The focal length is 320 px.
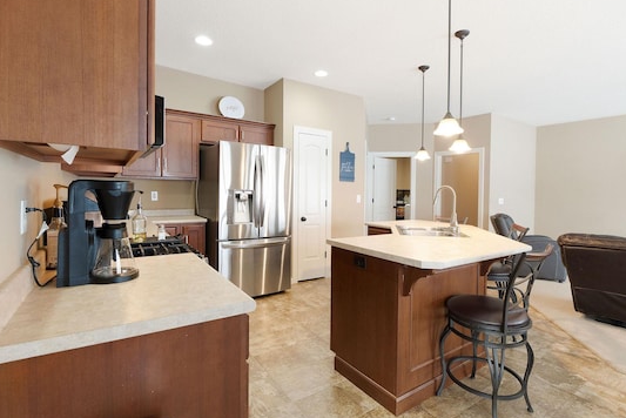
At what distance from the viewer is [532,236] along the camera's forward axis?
15.0 ft

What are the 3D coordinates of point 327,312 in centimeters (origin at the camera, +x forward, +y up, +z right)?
(325, -105, 15)

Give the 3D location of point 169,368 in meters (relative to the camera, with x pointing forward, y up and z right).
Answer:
(0.96, -0.47, -0.42)

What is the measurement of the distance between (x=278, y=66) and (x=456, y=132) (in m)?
2.15

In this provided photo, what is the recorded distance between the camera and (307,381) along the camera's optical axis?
83.8 inches

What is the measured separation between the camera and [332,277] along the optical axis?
2.22m

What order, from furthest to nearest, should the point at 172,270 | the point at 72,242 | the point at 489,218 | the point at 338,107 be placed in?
the point at 489,218
the point at 338,107
the point at 172,270
the point at 72,242

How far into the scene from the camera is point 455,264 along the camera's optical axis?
152 cm

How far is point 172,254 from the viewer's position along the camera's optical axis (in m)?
1.79

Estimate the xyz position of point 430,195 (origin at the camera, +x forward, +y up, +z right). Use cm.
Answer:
(629, 28, 237)

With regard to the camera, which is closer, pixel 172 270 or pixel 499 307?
pixel 172 270

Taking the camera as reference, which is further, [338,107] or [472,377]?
[338,107]

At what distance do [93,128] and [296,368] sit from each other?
2.00 metres

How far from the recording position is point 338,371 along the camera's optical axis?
7.26 ft

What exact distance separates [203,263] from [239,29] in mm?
2255

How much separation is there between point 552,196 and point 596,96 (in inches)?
89.0

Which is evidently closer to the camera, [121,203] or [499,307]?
[121,203]

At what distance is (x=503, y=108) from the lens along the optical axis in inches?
203

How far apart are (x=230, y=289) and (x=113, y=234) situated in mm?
499

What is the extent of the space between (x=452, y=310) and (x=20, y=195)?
2.05 m

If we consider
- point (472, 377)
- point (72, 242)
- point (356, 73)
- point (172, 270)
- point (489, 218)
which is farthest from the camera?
point (489, 218)

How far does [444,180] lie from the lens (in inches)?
251

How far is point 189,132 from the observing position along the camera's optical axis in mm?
3714
